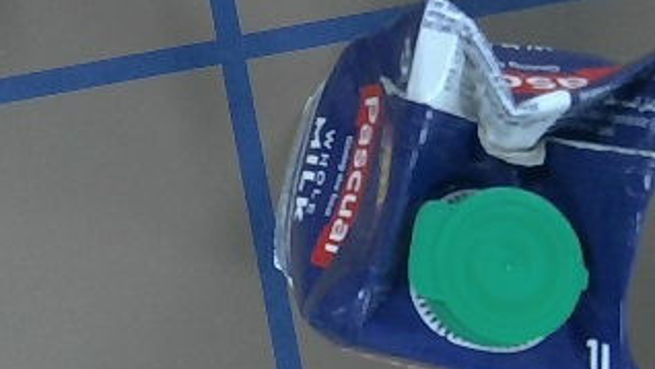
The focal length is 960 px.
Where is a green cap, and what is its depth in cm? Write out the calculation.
Position in the image: (493, 269)
Edges: (408, 269), (585, 269)
Size in pixels = 585 - 408 = 177 px
Physical size ≈ 3.6 cm
Depth = focal length · physical size / size in pixels = 960 · 3.6 / 177 = 19.5 cm
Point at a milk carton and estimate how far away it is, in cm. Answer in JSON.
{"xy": [489, 215], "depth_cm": 18.9}
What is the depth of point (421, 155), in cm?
18.5
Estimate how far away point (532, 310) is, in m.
0.190
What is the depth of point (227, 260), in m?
0.383
